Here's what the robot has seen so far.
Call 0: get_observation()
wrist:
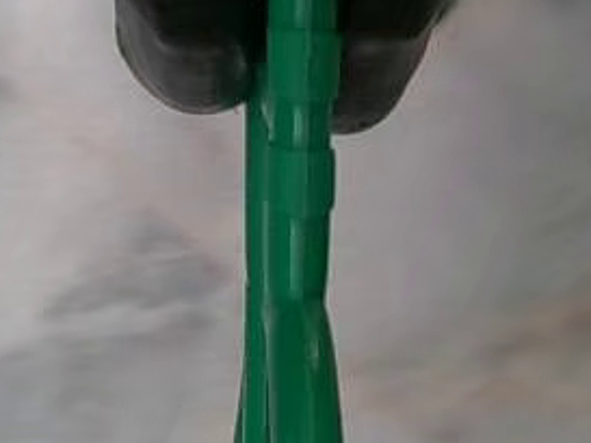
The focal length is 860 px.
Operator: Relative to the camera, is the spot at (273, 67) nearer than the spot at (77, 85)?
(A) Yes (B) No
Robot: (A)
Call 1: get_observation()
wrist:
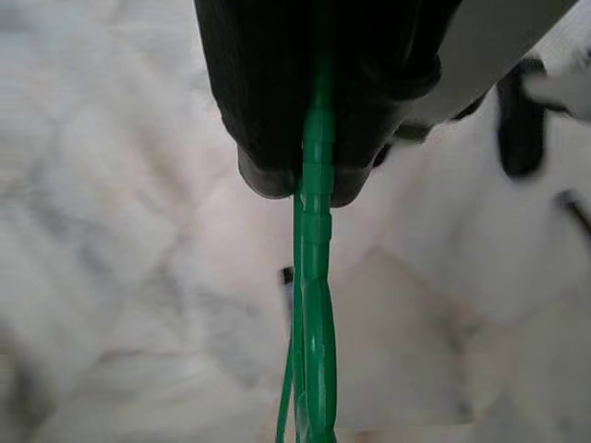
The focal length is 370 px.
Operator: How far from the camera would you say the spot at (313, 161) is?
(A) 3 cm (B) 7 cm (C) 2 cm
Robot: (B)
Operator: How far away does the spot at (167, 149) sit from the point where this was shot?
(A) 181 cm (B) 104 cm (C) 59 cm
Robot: (C)
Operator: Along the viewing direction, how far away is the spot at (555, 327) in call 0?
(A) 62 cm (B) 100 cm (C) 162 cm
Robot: (A)
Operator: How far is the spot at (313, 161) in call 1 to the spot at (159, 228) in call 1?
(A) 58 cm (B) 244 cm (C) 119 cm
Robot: (A)
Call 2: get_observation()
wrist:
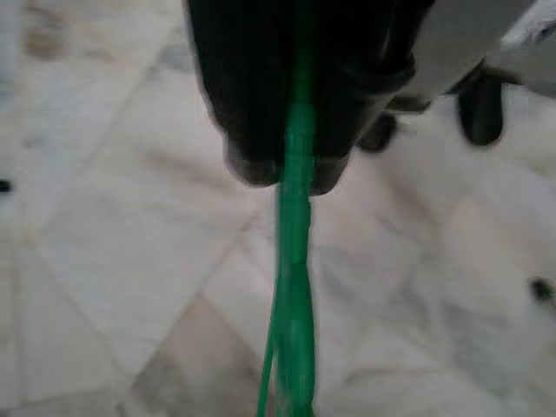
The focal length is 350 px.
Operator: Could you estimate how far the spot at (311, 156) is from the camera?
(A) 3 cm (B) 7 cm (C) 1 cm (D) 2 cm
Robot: (B)
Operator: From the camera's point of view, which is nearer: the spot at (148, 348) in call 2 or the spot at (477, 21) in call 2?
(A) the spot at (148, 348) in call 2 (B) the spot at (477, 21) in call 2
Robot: (B)
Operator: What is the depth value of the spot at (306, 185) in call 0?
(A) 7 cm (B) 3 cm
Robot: (A)
